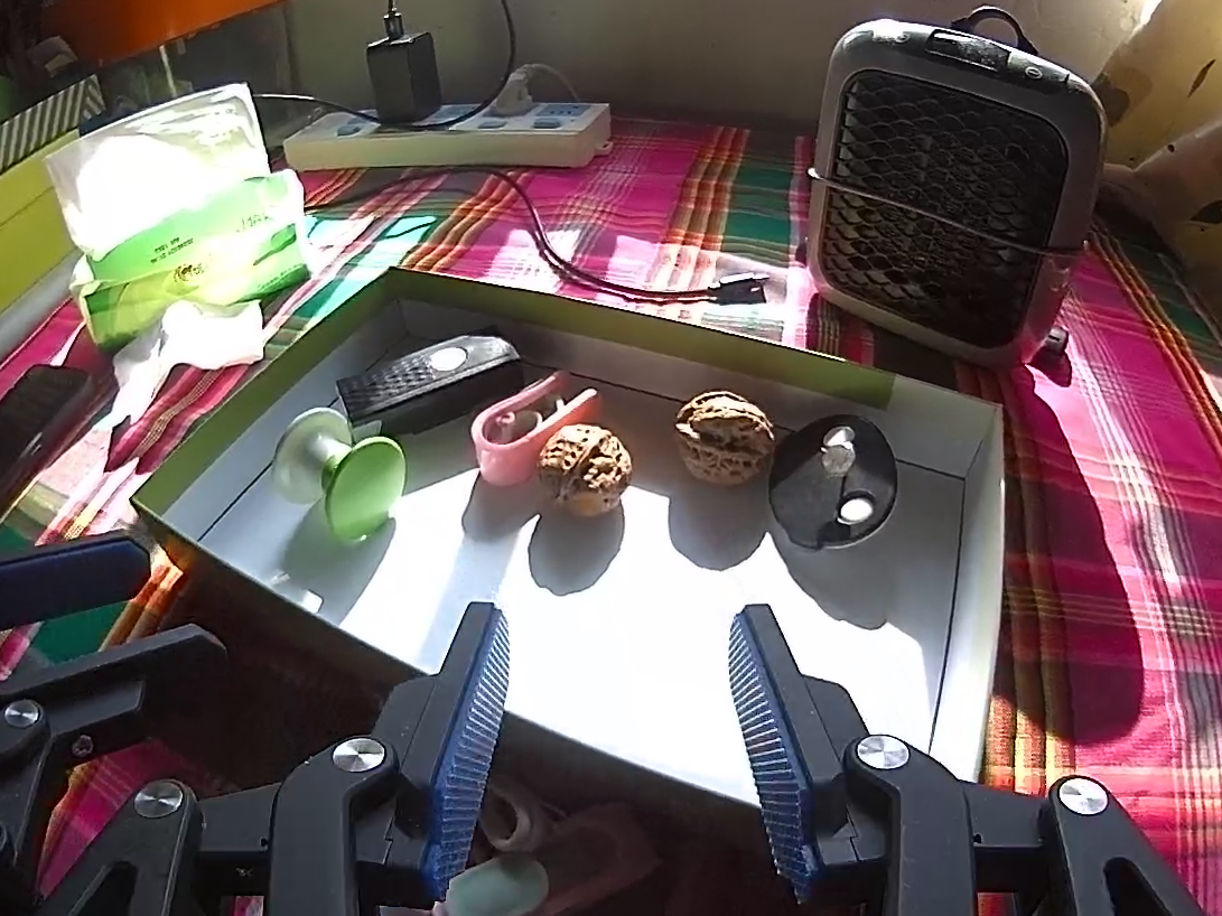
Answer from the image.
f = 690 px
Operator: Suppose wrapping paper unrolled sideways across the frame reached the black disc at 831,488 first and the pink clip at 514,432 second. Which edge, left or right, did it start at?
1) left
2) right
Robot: 2)
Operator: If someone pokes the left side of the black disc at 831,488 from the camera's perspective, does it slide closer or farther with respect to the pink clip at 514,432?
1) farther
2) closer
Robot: 1)
